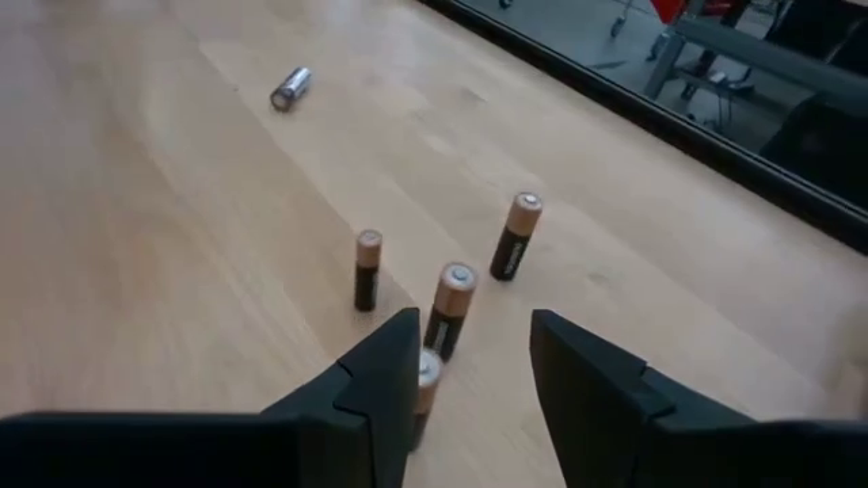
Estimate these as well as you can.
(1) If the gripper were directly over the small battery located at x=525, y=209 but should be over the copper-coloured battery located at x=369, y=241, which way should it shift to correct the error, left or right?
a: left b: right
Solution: a
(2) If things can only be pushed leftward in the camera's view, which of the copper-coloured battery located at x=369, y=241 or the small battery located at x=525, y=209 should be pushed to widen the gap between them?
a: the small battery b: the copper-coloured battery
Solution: b
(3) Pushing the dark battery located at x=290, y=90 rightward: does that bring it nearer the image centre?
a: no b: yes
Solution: b
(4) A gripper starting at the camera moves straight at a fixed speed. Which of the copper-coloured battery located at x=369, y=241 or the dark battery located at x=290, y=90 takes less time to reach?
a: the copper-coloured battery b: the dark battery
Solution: a
